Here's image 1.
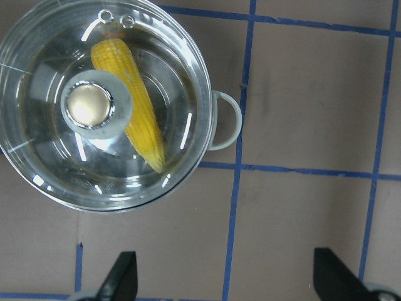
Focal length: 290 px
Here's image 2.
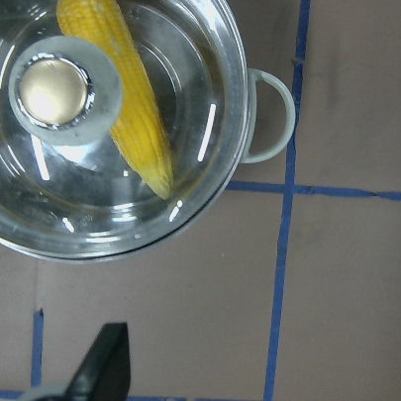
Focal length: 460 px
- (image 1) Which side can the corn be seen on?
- left
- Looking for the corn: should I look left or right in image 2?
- left
